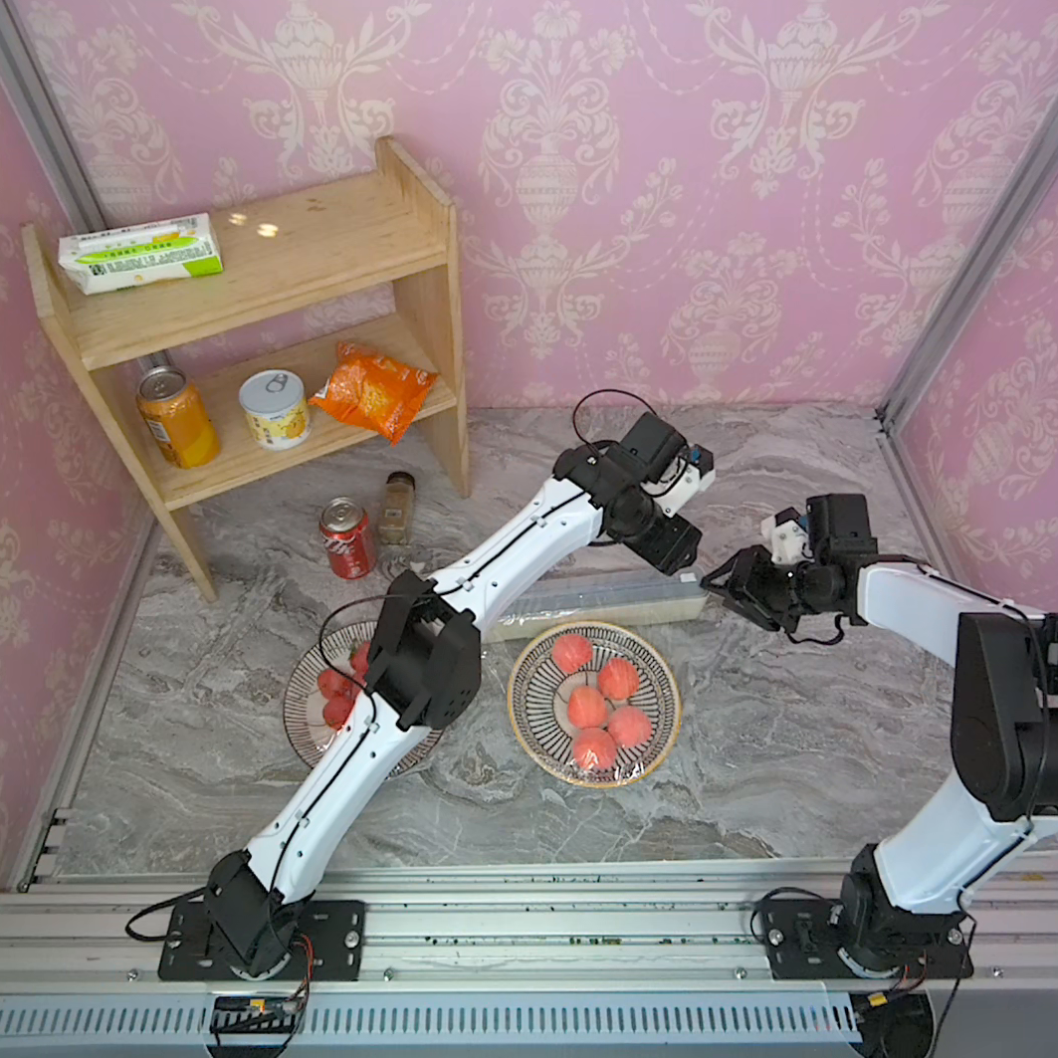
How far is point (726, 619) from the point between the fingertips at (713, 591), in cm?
5.4
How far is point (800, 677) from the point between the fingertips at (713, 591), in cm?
14.9
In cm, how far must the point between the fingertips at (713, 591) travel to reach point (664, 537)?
15.4
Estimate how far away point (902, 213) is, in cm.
98.2
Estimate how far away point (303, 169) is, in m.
0.938
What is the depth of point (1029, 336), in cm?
96.1
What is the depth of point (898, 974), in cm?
72.8
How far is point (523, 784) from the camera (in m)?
0.853
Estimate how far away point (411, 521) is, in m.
1.083
